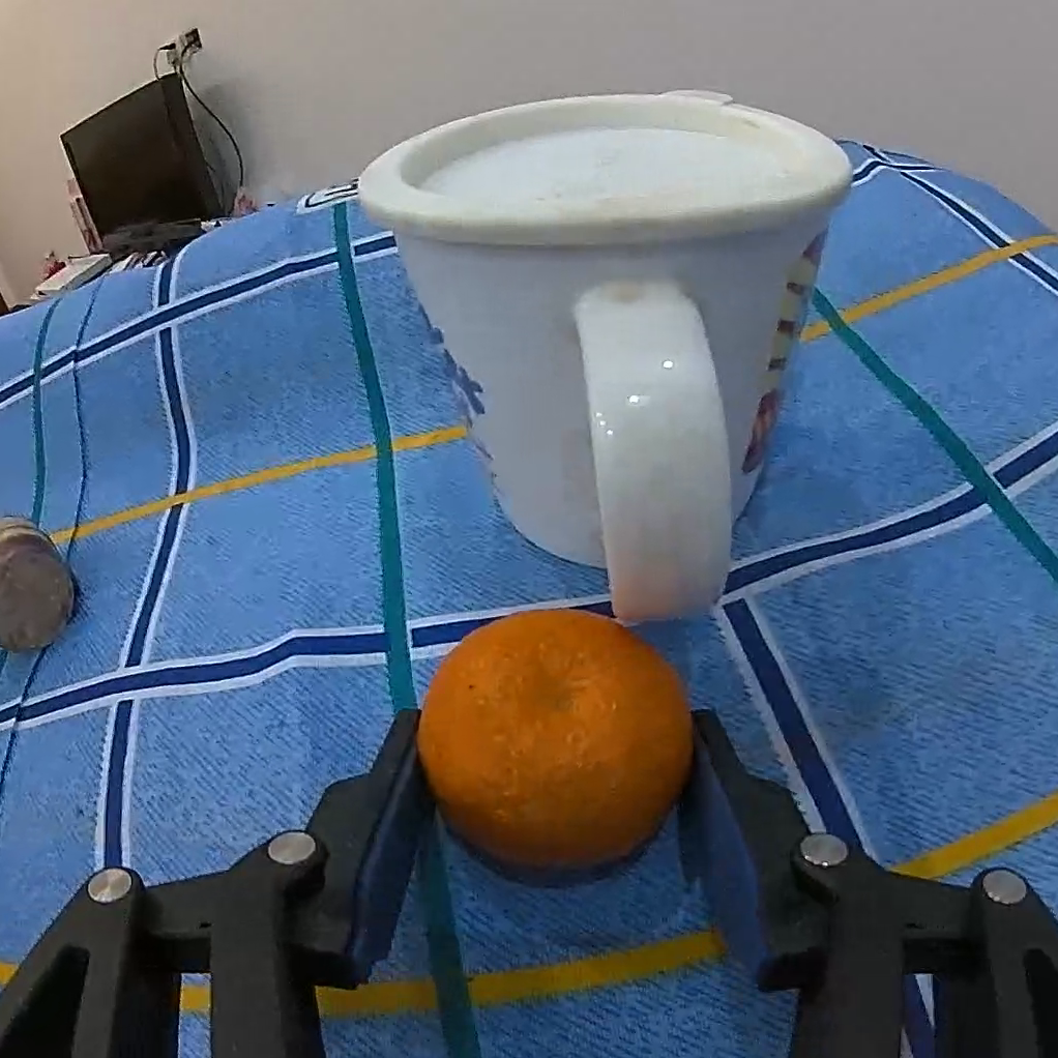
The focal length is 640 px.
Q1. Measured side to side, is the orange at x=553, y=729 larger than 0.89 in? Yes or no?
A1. Yes

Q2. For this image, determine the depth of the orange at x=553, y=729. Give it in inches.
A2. Close to 3.7 in.

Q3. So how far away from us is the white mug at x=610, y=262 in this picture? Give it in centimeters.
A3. 8.6 cm from the camera.

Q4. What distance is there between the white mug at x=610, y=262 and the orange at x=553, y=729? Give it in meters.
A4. That's roughly 0.070 m.

